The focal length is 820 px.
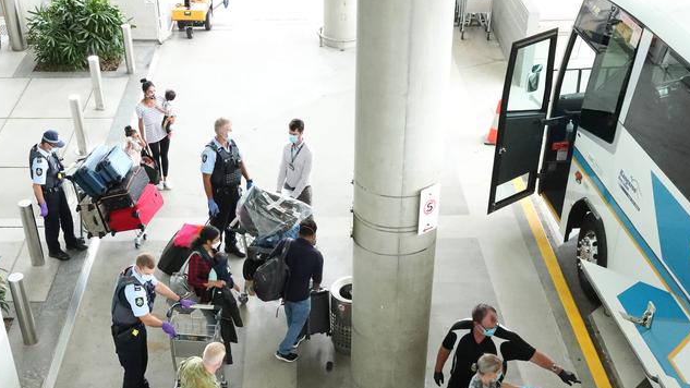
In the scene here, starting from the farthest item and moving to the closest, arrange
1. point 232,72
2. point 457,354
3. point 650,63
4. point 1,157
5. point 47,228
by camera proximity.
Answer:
point 232,72
point 1,157
point 47,228
point 650,63
point 457,354

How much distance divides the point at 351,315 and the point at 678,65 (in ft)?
12.6

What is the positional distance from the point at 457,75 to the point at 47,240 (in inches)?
308

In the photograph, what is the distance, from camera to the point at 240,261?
9.80m

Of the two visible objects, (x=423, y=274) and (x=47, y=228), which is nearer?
(x=423, y=274)

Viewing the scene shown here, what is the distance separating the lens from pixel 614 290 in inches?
331

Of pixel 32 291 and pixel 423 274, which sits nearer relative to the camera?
pixel 423 274

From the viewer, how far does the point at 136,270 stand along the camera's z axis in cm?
721

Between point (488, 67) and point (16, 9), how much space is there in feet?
28.1

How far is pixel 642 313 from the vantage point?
7.94 m

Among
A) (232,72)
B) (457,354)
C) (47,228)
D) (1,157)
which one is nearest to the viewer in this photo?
(457,354)

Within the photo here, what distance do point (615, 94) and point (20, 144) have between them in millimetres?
8390

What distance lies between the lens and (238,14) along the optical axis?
17.0m

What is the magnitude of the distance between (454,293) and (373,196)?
10.7 feet

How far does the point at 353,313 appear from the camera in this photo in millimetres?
7379

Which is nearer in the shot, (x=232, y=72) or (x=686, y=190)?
(x=686, y=190)

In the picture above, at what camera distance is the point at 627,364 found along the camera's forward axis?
853cm

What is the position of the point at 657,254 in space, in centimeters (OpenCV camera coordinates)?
(292, 57, 765)

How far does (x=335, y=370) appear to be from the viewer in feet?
27.1

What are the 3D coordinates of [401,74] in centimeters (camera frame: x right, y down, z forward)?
(41, -86, 588)

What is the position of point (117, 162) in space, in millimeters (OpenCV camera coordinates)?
(-2580, -352, 9257)

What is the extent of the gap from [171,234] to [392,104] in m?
5.05

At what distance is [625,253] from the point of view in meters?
8.38
